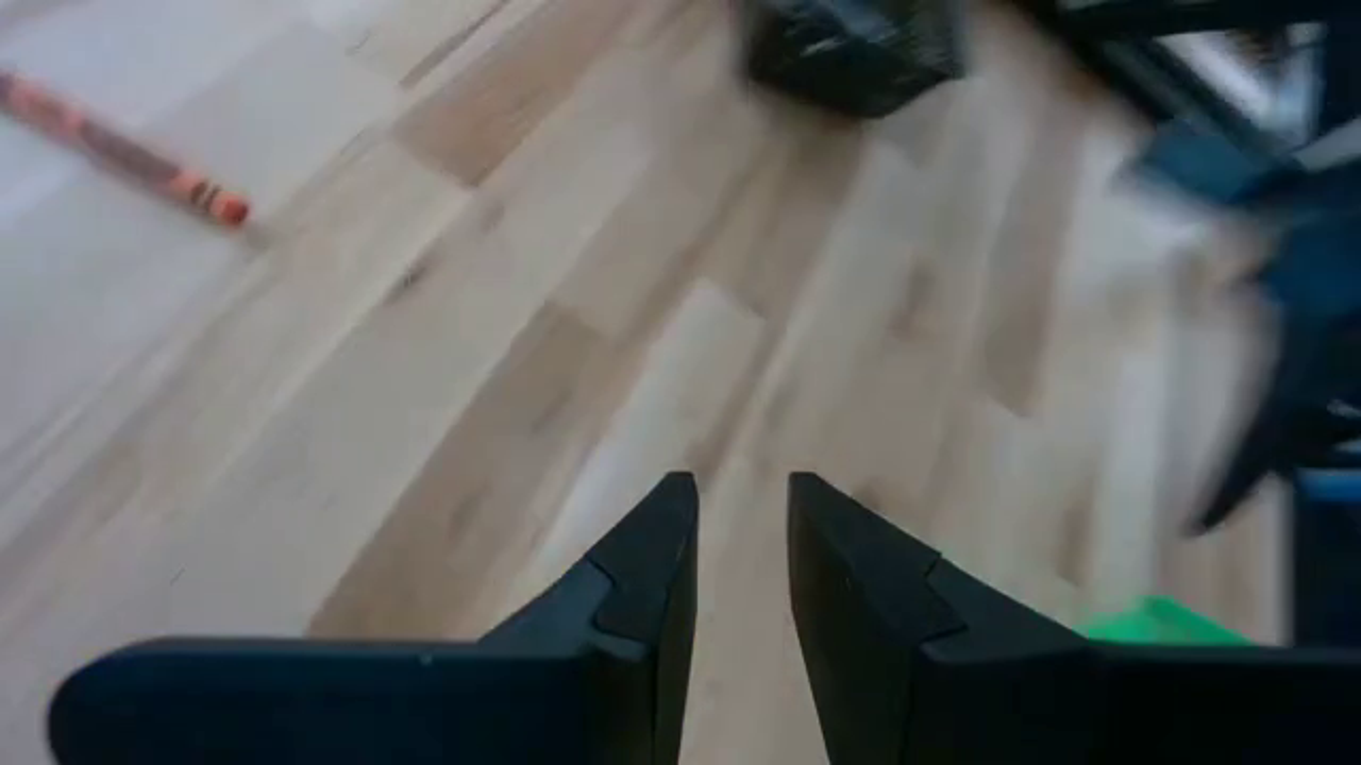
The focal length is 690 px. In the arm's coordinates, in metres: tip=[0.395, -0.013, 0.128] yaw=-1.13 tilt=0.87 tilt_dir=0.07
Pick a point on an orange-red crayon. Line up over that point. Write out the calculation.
Orange-red crayon: pixel (39, 109)
Going straight down, the gripper lands at: (556, 614)
Error right in the image ≈ -0.173 m
Error up in the image ≈ 0.136 m
Image right, in the arm's axes = (cos(yaw), sin(yaw)) = (cos(-1.13), sin(-1.13)) = (0.427, -0.904)
Image up, in the arm's axes = (-sin(yaw), cos(yaw)) = (0.904, 0.427)
Move = error right × image right + error up × image up = -0.173 × (0.427, -0.904) + 0.136 × (0.904, 0.427) = (0.049, 0.214) m
Target = tip + move = (0.395, -0.013) + (0.049, 0.214) = (0.444, 0.201) m
Length of the move = √(0.049² + 0.214²) = 0.220 m
Lined up before moving (within 0.02 m)? 0.220 ≥ 0.02, so no
